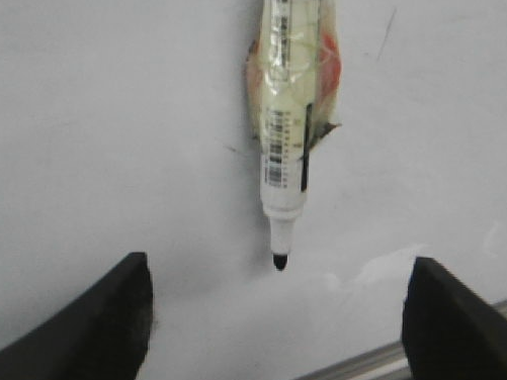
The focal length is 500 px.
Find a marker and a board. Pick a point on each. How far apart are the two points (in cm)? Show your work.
Marker: at (288, 107), depth ~ 13.8 cm
Board: at (107, 78), depth ~ 15.0 cm
Offset in the image plane ~ 5.5 cm
Depth offset = 15.0 - 13.8 = 1.2 cm
Total distance = sqrt(offset in the image plane**2 + depth offset**2) = sqrt(5.5**2 + 1.2**2) = 5.6 cm
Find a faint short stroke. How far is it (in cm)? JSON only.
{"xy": [387, 31], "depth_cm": 16.2}
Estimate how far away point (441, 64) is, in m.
0.170
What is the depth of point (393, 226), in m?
0.189
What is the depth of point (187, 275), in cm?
17.8
